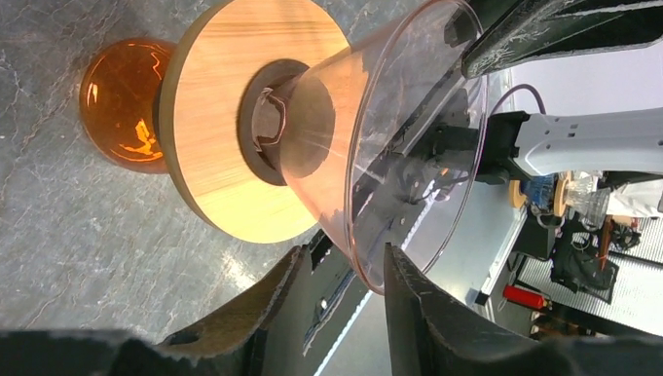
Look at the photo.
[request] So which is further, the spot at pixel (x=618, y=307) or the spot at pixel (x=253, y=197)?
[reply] The spot at pixel (x=618, y=307)
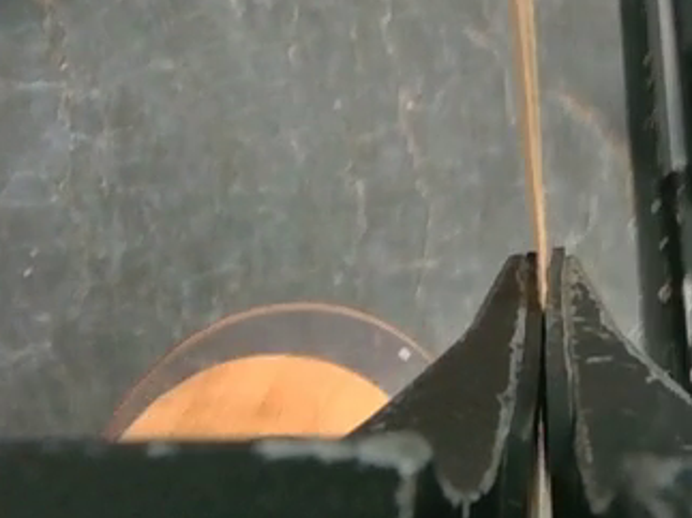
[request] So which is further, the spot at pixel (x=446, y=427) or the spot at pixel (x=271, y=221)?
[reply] The spot at pixel (x=271, y=221)
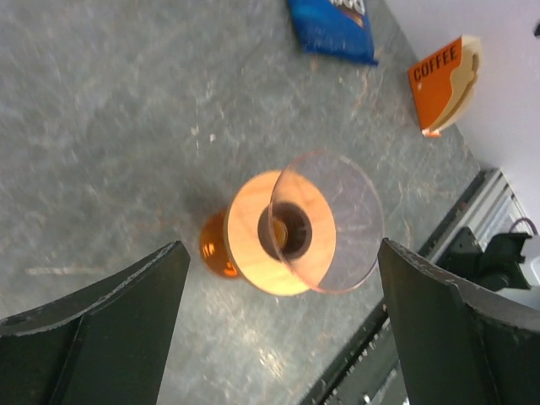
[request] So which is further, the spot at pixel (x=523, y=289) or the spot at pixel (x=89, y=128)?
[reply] The spot at pixel (x=523, y=289)
